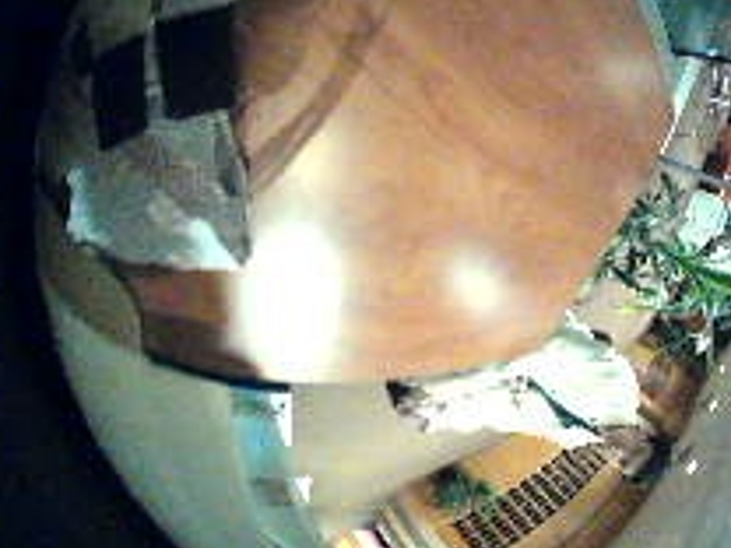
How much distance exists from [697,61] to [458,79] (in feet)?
4.781

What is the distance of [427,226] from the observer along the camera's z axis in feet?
0.800

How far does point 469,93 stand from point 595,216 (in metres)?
0.308

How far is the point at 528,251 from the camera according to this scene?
0.299m

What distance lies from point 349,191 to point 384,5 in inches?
5.43

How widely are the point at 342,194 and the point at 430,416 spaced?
87.7 cm

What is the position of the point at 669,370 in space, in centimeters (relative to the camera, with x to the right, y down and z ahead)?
(626.3, 301.9, 336.6)

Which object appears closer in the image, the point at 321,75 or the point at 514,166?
the point at 321,75

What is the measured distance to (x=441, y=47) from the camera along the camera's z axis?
5.73 inches

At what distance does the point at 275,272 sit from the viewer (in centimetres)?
24.5

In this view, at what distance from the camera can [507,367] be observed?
70.1 cm

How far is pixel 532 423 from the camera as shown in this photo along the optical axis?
2.663 ft

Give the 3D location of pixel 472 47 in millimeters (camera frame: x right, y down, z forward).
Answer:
(63, -172, 145)

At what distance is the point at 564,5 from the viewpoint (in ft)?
0.357

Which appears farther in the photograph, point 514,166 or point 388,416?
point 388,416

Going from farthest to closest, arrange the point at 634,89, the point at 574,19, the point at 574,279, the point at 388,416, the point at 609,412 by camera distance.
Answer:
the point at 388,416
the point at 609,412
the point at 574,279
the point at 634,89
the point at 574,19

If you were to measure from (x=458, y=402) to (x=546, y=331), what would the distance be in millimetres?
497

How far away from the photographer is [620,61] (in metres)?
0.137

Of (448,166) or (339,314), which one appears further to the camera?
(339,314)

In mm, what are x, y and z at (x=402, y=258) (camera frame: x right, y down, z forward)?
(34, -15, 261)

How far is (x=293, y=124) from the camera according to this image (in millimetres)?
175

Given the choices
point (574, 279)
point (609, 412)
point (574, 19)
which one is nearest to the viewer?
point (574, 19)

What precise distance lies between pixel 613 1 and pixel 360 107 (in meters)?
0.309
